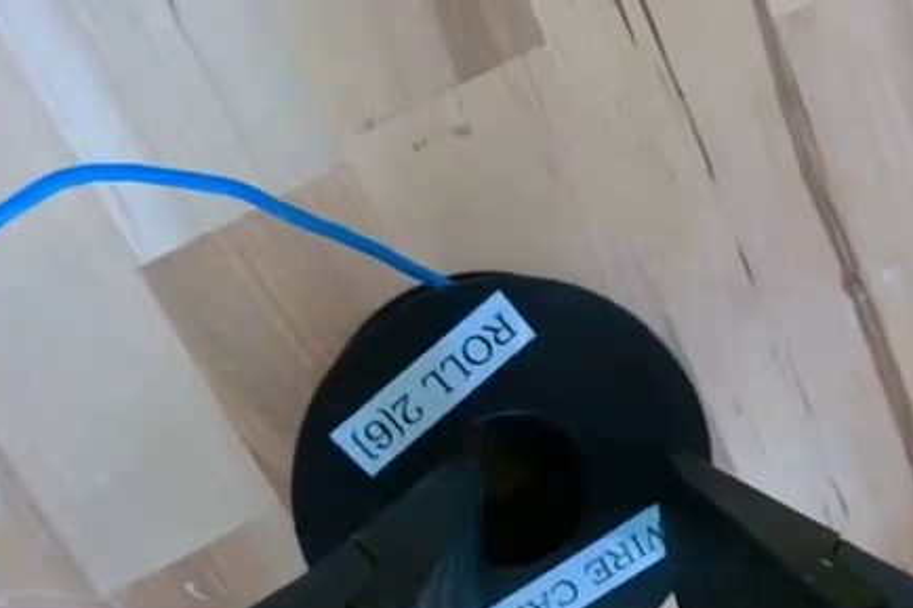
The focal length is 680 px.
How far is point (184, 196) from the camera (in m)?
0.114
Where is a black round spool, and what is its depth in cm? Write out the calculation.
Location: (590, 388)
Edge pixels: (302, 544), (642, 325)
Span in the image = sqrt((642 - 302)^2 + (544 - 325)^2) = 404 px
Real span: about 6.7 cm
Distance from the camera = focal length * real span / span in the image = 680 * 6.7 / 404 = 11.3 cm
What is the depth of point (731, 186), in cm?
12.7
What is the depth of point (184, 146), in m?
0.113
